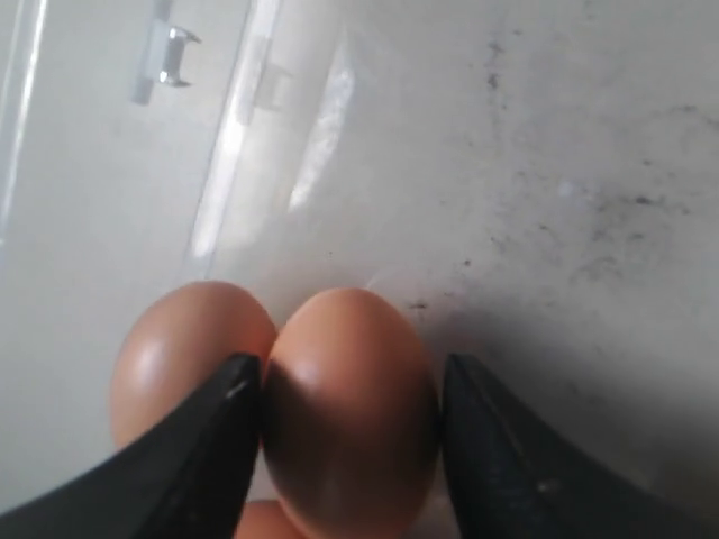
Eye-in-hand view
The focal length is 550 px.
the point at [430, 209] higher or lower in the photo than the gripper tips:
higher
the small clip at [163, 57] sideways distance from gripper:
left: 0.06 m
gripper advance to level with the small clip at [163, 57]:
0.09 m
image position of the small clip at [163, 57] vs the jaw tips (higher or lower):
higher
